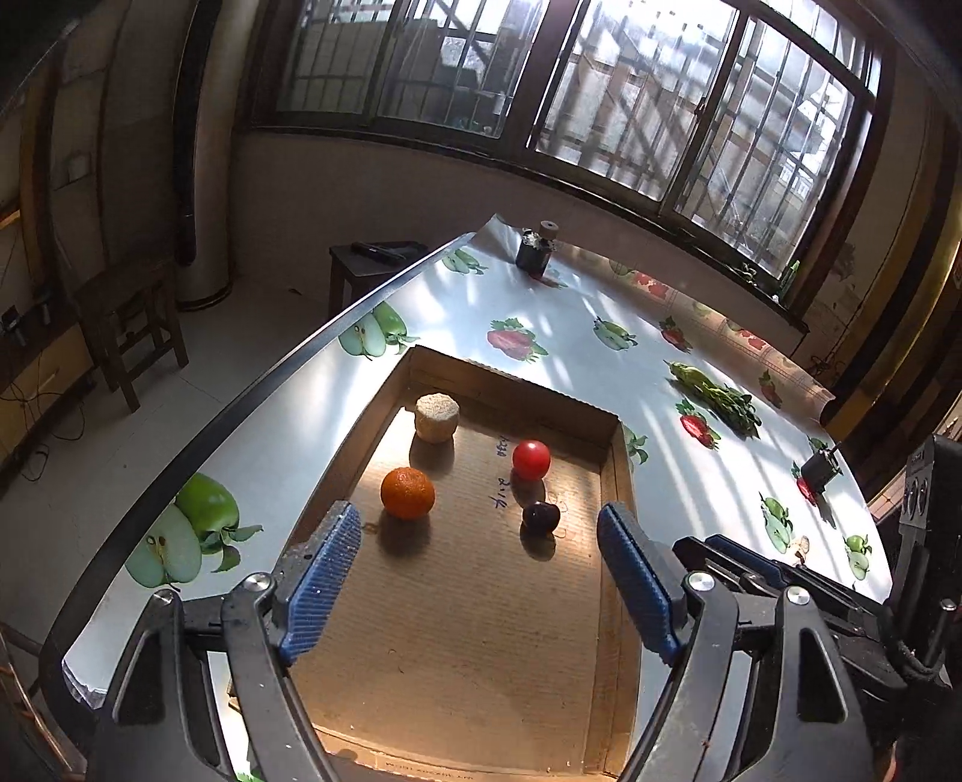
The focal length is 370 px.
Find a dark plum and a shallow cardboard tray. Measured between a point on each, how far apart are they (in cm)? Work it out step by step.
Dark plum: pixel (540, 516), depth ≈ 24.1 cm
Shallow cardboard tray: pixel (609, 434), depth ≈ 32.6 cm
Offset in the image plane ≈ 9.3 cm
Depth offset = 32.6 - 24.1 = 8.5 cm
Straight-line distance = √(offset in the image plane² + depth offset²) = √(9.3² + 8.5²) = 12.6 cm
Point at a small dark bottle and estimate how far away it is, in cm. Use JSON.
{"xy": [537, 248], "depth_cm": 58.1}
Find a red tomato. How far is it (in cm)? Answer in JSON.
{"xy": [531, 459], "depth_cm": 27.1}
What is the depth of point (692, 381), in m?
0.475
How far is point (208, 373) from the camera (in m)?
1.146
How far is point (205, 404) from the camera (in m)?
1.048
